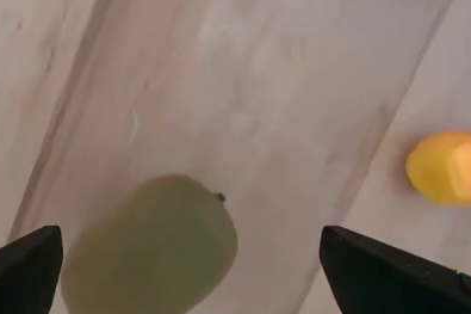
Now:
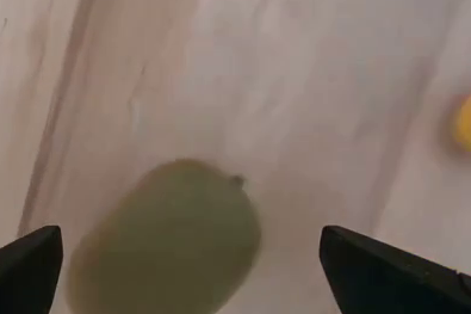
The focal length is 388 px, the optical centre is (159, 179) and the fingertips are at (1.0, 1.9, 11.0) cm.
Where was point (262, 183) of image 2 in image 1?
[240, 199]
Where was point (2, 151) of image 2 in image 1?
[5, 147]
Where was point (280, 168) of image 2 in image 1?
[256, 187]
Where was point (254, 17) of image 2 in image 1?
[249, 50]
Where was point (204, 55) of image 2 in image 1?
[201, 79]
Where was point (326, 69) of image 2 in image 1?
[305, 103]
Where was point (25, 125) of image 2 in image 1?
[29, 125]
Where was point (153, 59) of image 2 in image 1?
[154, 76]
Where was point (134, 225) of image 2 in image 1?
[123, 227]
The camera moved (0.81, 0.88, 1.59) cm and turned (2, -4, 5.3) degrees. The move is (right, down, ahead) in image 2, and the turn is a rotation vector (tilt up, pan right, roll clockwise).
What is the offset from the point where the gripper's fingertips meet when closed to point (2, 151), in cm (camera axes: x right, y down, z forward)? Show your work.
Same point in image 1: (5, 147)
Lens distortion: small
Without the rotation = (5, 147) rotated by (-2, 4, -5.3) degrees = (34, 174)
Shift in x = 34 - 2 = 32 px
Pixels from centre = 34 - 159 = -125 px
Depth = (focal length * move right - pixels from centre * move ahead) / shift = (388 * 0.81 - (-125) * 1.59) / 32 = (314.28 - (-198.75)) / 32 = 513.03 / 32 = 16.0 cm
Right of the camera = (x - centre x) * depth / focal length = (2 - 159) * 16.0 / 388 = -6.5 cm
Down from the camera = (y - centre y) * depth / focal length = (151 - 179) * 16.0 / 388 = -1.2 cm
Offset = (right, down, depth) - fingertips = (-6.5, -1.2, 16.0) - (1.0, 1.9, 11.0) = (-7.5, -3.1, 5.0) cm
If I closed now, would that point be between the fingertips? no
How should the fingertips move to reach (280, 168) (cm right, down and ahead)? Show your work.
Same point in image 1: (256, 187)
Lens distortion: small
Without the rotation = (256, 187) rotated by (-2, 4, -5.3) degrees = (286, 190)
Shift in y = 190 - 168 = 22 px
Pixels from centre = 190 - 179 = 11 px
Depth = (focal length * move down - pixels from centre * move ahead) / shift = (388 * 0.88 - 11 * 1.59) / 22 = (341.44 - 17.49) / 22 = 323.95 / 22 = 14.7 cm
Right of the camera = (x - centre x) * depth / focal length = (280 - 159) * 14.7 / 388 = 4.6 cm
Down from the camera = (y - centre y) * depth / focal length = (168 - 179) * 14.7 / 388 = -0.4 cm
Offset = (right, down, depth) - fingertips = (4.6, -0.4, 14.7) - (1.0, 1.9, 11.0) = (3.6, -2.3, 3.7) cm
If I closed now, would that point be between the fingertips? no
